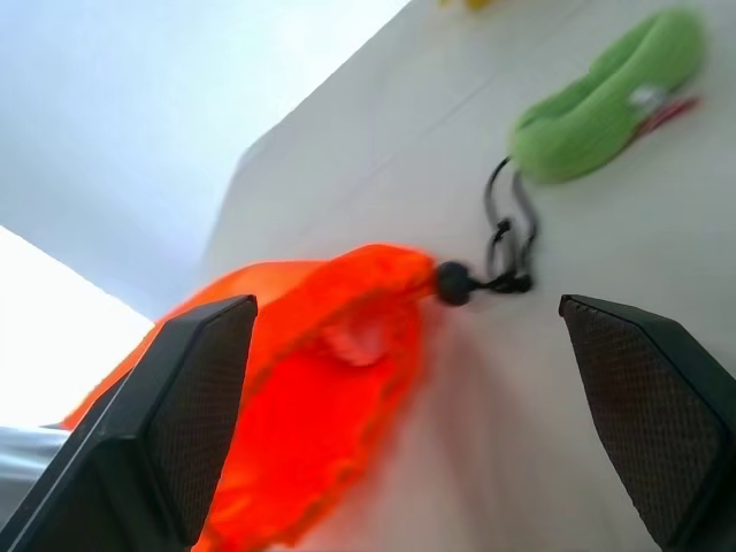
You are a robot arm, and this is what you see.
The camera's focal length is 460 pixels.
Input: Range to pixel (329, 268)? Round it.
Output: Around 16 cm.
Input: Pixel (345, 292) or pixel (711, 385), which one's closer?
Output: Pixel (711, 385).
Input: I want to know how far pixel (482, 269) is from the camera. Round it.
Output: Around 18 cm.
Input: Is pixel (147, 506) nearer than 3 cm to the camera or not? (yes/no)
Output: No.
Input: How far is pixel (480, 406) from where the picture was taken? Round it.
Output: Around 14 cm.
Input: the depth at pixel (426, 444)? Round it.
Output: Around 14 cm.
